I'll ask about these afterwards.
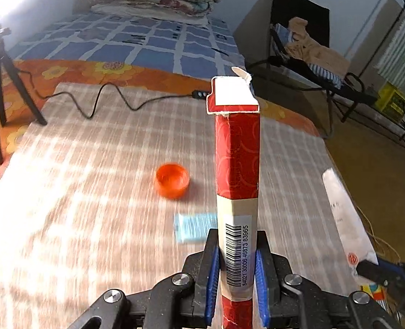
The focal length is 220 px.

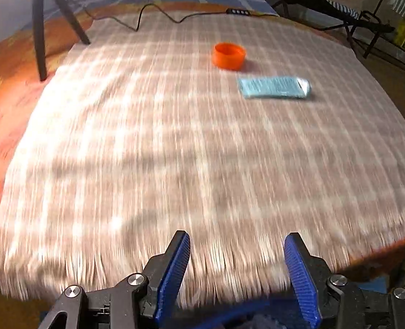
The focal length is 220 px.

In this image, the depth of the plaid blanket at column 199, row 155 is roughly 210 mm.
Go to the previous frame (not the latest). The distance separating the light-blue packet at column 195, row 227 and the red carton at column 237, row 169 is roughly 203 mm.
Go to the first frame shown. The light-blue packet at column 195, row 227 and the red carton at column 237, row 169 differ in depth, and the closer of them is the red carton.
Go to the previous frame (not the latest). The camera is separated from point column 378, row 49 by 1201 mm.
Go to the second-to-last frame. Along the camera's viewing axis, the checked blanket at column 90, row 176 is 286 mm out.
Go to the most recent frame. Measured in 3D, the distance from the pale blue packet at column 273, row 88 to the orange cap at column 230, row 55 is 90 mm.
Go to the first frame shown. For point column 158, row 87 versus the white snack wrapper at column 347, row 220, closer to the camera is the white snack wrapper at column 347, row 220.
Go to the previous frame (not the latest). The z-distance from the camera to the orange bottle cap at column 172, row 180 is 309 mm.
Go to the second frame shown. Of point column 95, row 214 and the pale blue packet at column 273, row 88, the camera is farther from the pale blue packet at column 273, row 88.
